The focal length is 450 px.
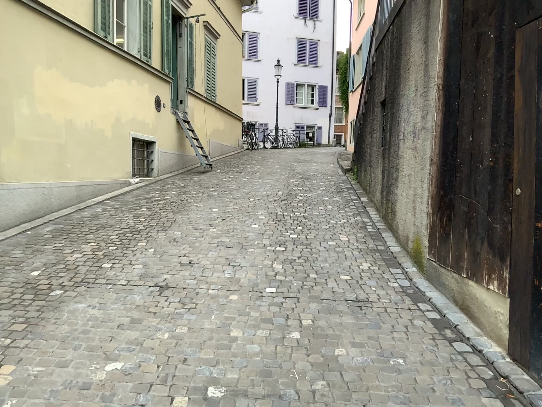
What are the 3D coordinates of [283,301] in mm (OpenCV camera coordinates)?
(144, 815, 3787)

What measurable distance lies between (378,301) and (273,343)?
126cm

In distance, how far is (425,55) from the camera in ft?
14.8

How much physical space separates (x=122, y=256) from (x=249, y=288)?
4.96 feet

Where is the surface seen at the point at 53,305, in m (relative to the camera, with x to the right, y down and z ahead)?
(-1.65, 0.78, 3.49)

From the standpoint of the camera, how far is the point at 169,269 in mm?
4398

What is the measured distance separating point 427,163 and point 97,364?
3319 millimetres

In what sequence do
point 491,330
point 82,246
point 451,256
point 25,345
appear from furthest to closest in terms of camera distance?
1. point 82,246
2. point 451,256
3. point 491,330
4. point 25,345

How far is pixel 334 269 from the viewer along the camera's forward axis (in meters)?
4.64

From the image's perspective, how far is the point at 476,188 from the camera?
133 inches

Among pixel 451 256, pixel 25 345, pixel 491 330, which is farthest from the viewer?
pixel 451 256

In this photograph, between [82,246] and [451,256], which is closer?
[451,256]

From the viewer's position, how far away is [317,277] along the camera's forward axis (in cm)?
438

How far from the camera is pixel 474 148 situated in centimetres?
342

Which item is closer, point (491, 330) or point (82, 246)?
point (491, 330)

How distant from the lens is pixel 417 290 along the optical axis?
4227 millimetres

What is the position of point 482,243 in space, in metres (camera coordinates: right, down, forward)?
(1.57, 0.29, 3.28)

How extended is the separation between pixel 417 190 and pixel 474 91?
144 centimetres

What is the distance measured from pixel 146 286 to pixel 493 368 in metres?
2.75

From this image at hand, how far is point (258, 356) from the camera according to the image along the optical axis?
2895mm

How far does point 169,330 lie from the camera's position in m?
3.19

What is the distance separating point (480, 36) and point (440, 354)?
2318mm
